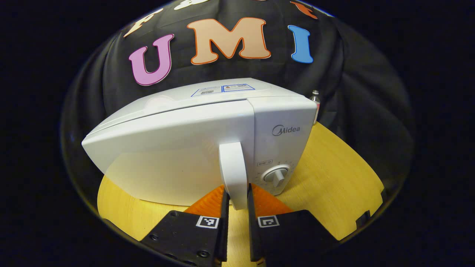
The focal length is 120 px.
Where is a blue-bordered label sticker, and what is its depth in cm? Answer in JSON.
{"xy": [224, 89], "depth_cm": 15.3}
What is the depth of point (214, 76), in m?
0.442
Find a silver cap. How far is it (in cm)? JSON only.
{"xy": [315, 92], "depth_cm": 39.8}
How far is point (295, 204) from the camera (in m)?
0.205
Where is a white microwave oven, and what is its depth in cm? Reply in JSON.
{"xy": [193, 148], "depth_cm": 10.6}
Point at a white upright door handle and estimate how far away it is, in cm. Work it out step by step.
Location: (233, 174)
Opposite edges: (222, 178), (246, 174)
Span in the image = √((246 − 222)² + (178 − 174)²) = 24 px
Real span ≈ 2.1 cm
Distance from the camera = focal length × real span / span in the image = 120 × 2.1 / 24 = 10.5 cm
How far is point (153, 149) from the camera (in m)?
0.101
